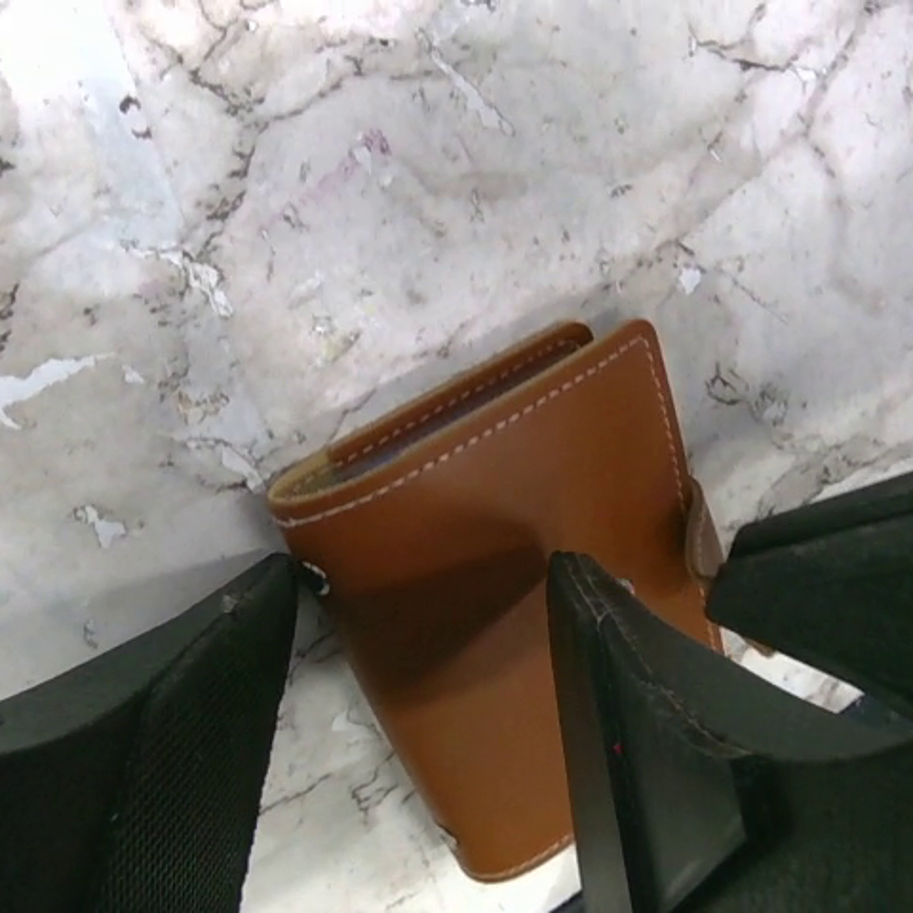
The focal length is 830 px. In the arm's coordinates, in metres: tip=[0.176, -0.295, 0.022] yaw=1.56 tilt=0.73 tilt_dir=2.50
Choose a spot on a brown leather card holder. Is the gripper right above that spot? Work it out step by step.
Brown leather card holder: pixel (522, 466)
Where the gripper would land: (420, 569)
Gap right in the picture: about 0.019 m
Gap up in the picture: about 0.018 m
Picture right, in the arm's axes = (cos(yaw), sin(yaw)) = (cos(1.56), sin(1.56)) = (0.011, 1.000)
Picture up, in the arm's axes = (-sin(yaw), cos(yaw)) = (-1.000, 0.011)
Move = gap right * picture right + gap up * picture up = 0.019 * (0.011, 1.000) + 0.018 * (-1.000, 0.011) = (-0.018, 0.019) m
New position = tip + move = (0.176, -0.295) + (-0.018, 0.019) = (0.158, -0.276) m
Distance to move = sqrt((-0.018)^2 + 0.019^2) = 0.026 m
Lined up (within 0.02 m)? 0.026 >= 0.02, so no
